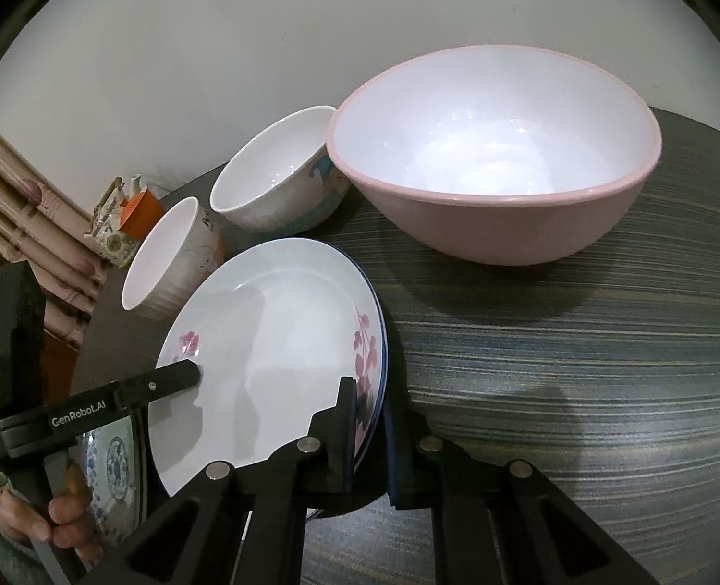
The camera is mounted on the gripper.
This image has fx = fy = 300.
<question>please estimate depth for the point at 377,188
No need to be exact.</question>
<answer>around 3 inches</answer>
<question>How far is the large white ribbed bowl @ 174,259 from where the picture was taken? No need to be exact.</question>
<answer>around 7 inches</answer>
<question>Can you estimate how far the pink bowl @ 495,176 is from the large white ribbed bowl @ 174,259? No need to be exact.</question>
<answer>around 9 inches</answer>
<question>What is the distance between the camera and the pink bowl @ 495,176? No need to be exact.</question>
<answer>around 6 inches</answer>
<question>I'm wondering how far the point at 312,95 is from the point at 403,443. No need to be exact.</question>
<answer>around 14 inches</answer>
